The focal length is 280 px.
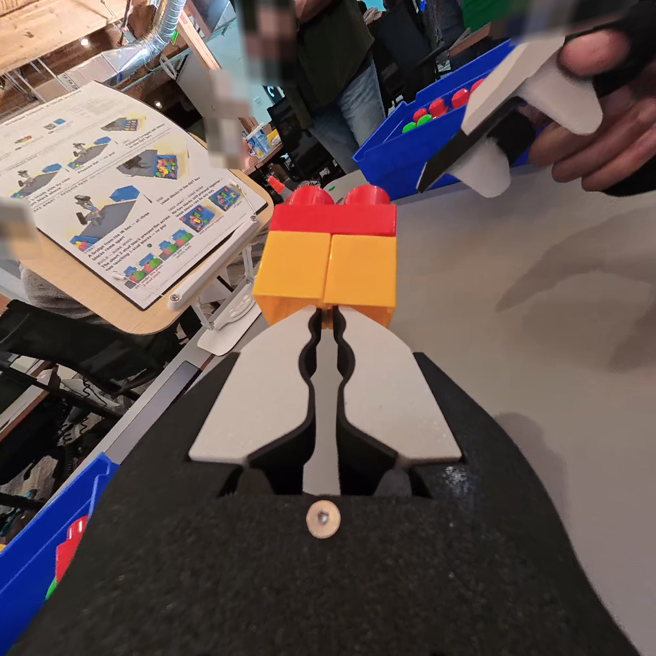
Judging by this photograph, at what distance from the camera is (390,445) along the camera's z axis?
65 mm

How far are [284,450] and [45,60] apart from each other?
6.607 m

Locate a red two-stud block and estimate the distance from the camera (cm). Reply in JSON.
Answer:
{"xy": [333, 220], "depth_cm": 13.5}

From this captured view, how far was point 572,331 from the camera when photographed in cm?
20.5

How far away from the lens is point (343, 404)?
0.249 ft

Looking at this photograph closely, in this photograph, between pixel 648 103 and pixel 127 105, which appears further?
pixel 127 105

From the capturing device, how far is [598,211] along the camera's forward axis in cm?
26.1

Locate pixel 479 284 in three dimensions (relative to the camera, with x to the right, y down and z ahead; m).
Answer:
(0.156, -0.045, 0.283)

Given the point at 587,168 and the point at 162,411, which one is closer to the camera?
the point at 587,168

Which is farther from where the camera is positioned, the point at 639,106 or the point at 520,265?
the point at 520,265

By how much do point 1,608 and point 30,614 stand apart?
2.7cm

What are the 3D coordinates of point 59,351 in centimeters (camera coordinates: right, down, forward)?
(-134.2, 11.9, 137.8)

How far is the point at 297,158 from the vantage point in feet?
8.649

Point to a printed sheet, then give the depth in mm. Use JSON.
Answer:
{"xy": [117, 199], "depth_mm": 430}

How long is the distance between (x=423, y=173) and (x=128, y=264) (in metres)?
0.422

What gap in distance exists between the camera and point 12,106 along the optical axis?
12.708 ft

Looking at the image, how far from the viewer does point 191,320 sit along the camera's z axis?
1.667 meters

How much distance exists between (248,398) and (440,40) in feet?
8.289

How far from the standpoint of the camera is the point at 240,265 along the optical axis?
357.6 centimetres

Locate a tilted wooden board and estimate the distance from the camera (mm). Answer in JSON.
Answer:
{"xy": [106, 301], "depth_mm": 393}

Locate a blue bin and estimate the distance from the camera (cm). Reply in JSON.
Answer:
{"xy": [53, 525], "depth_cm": 27.0}
